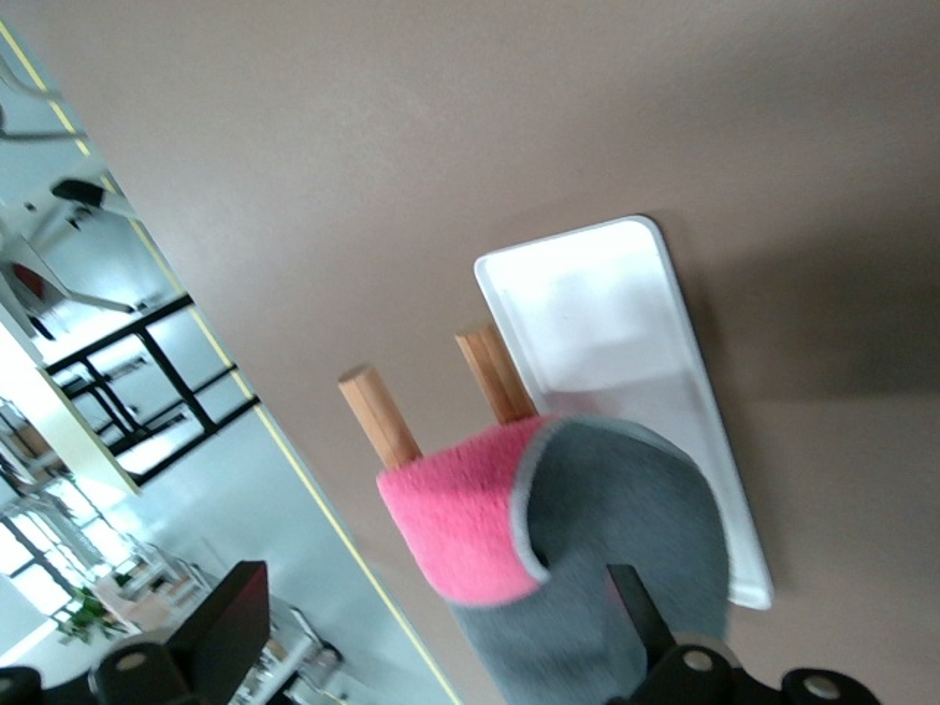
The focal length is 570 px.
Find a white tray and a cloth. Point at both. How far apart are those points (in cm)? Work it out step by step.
White tray: pixel (589, 315), depth ≈ 27.4 cm
Cloth: pixel (589, 538), depth ≈ 21.0 cm
Offset in the image plane ≈ 8.8 cm
Depth offset = 27.4 − 21.0 = 6.4 cm
Total distance = √(offset in the image plane² + depth offset²) = √(8.8² + 6.4²) = 10.9 cm
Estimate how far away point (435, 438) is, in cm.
41.8
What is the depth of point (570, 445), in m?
0.203
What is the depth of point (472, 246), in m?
0.297
